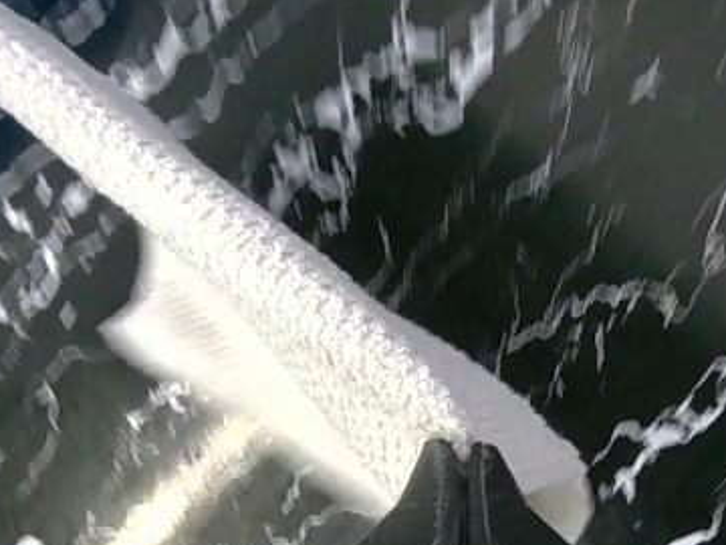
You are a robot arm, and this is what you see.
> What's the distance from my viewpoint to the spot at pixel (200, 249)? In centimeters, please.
21 cm
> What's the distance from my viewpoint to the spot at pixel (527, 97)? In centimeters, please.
38 cm
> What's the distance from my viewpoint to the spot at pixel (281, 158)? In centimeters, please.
41 cm
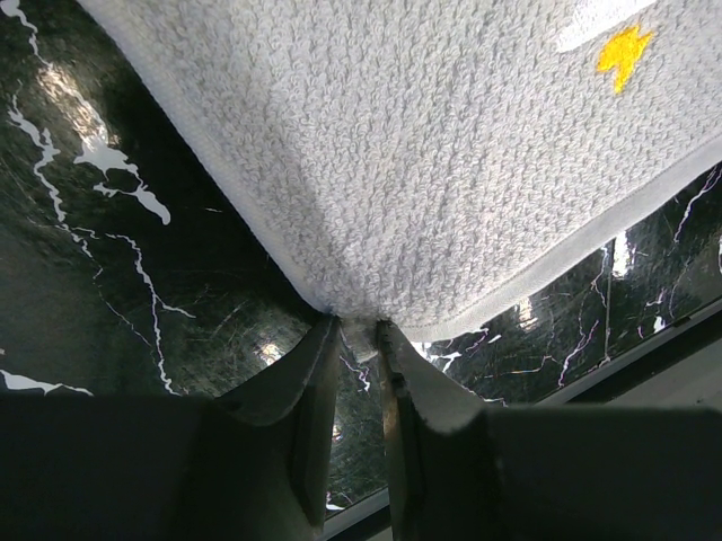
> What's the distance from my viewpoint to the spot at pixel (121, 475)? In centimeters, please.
3 cm
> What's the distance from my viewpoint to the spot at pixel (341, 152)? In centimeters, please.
11 cm
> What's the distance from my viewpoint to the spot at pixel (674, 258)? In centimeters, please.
20 cm
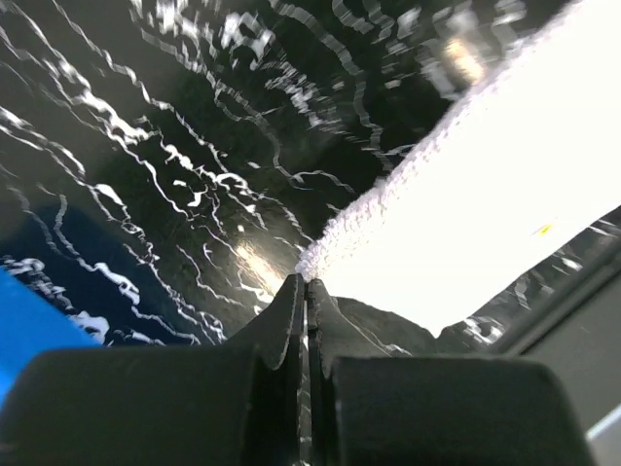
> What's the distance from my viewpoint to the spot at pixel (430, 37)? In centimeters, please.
33 cm
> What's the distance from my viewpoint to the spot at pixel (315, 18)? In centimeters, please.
32 cm
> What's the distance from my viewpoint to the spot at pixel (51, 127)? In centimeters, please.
33 cm
